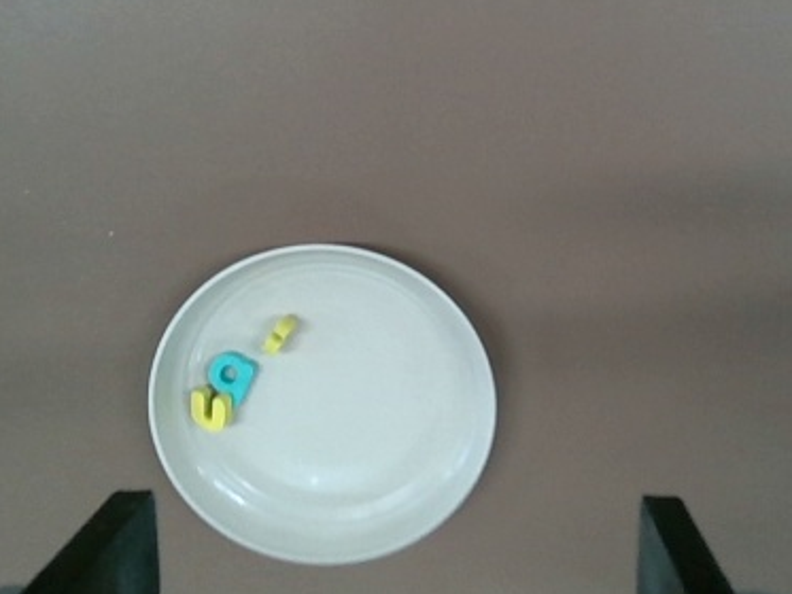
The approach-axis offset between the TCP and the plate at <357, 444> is 33 cm.
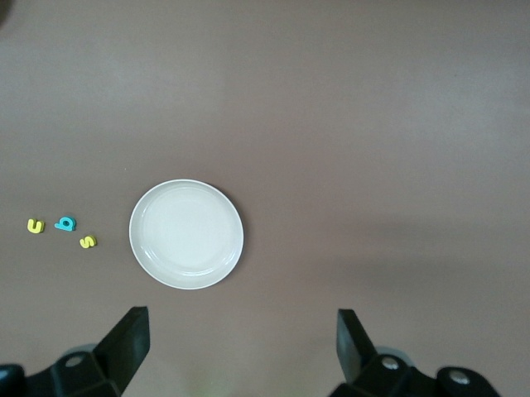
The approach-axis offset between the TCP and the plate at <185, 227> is 41 cm.
